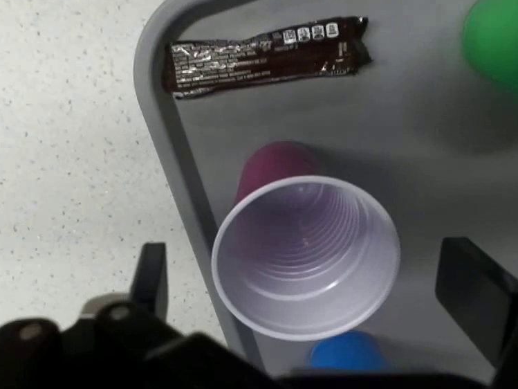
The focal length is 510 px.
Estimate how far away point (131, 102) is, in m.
0.338
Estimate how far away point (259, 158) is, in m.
0.318
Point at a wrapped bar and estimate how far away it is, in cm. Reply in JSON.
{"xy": [265, 57], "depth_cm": 31.2}
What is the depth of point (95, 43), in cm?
32.4
